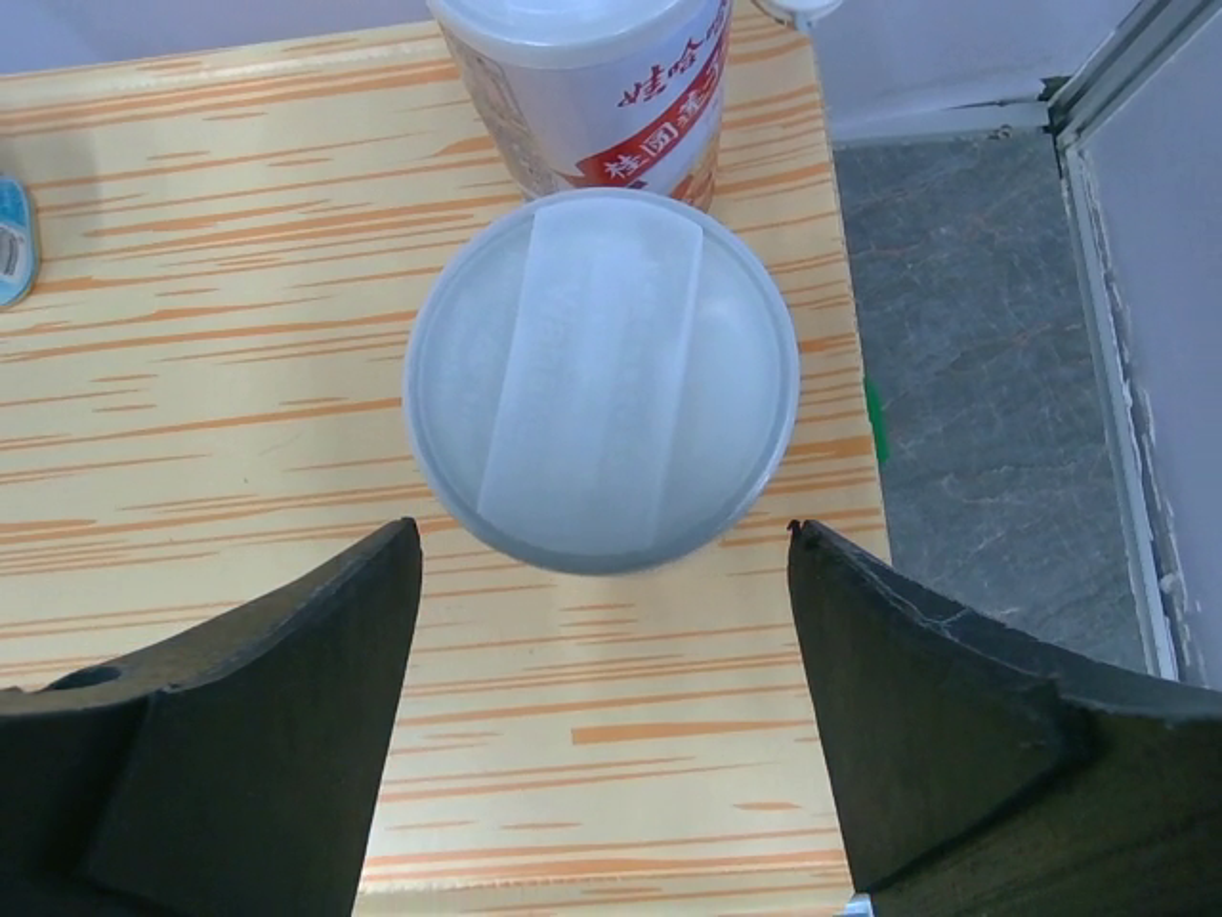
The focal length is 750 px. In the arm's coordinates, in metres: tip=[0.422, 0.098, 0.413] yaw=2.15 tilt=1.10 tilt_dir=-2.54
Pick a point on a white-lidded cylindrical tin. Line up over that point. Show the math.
White-lidded cylindrical tin: pixel (596, 94)
Going straight down, the gripper lands at: (601, 544)
Offset right in the image ≈ 0.000 m
Offset up in the image ≈ 0.088 m
Image right, in the arm's axes = (cos(yaw), sin(yaw)) = (cos(2.15), sin(2.15)) = (-0.547, 0.837)
Image up, in the arm's axes = (-sin(yaw), cos(yaw)) = (-0.837, -0.547)
Move = offset right * image right + offset up * image up = 0.000 * (-0.547, 0.837) + 0.088 * (-0.837, -0.547) = (-0.074, -0.048) m
Target = tip + move = (0.422, 0.098) + (-0.074, -0.048) = (0.348, 0.050) m
Distance to move = sqrt((-0.074)^2 + (-0.048)^2) = 0.088 m
Lined up before moving (within 0.02 m)? 0.088 >= 0.02, so no
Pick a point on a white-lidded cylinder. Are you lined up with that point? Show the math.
White-lidded cylinder: pixel (600, 381)
Going straight down, the gripper lands at: (601, 544)
Offset right in the image ≈ 0.002 m
Offset up in the image ≈ 0.023 m
Image right, in the arm's axes = (cos(yaw), sin(yaw)) = (cos(2.15), sin(2.15)) = (-0.547, 0.837)
Image up, in the arm's axes = (-sin(yaw), cos(yaw)) = (-0.837, -0.547)
Move = offset right * image right + offset up * image up = 0.002 * (-0.547, 0.837) + 0.023 * (-0.837, -0.547) = (-0.020, -0.011) m
Target = tip + move = (0.422, 0.098) + (-0.020, -0.011) = (0.402, 0.087) m
Distance to move = sqrt((-0.020)^2 + (-0.011)^2) = 0.023 m
Lined up (within 0.02 m)? 0.023 >= 0.02, so no
